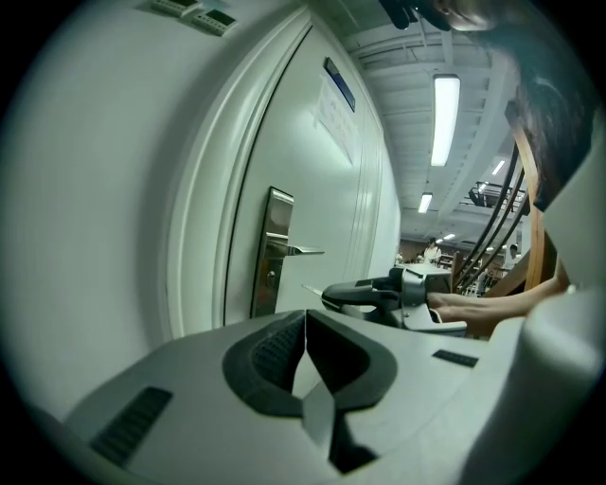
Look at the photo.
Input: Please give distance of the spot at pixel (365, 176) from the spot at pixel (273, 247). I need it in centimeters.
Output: ~73 cm
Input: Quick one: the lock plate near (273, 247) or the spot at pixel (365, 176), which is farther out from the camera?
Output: The more distant is the spot at pixel (365, 176).
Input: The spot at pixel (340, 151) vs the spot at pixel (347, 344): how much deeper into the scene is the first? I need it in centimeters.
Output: It's 43 cm deeper.
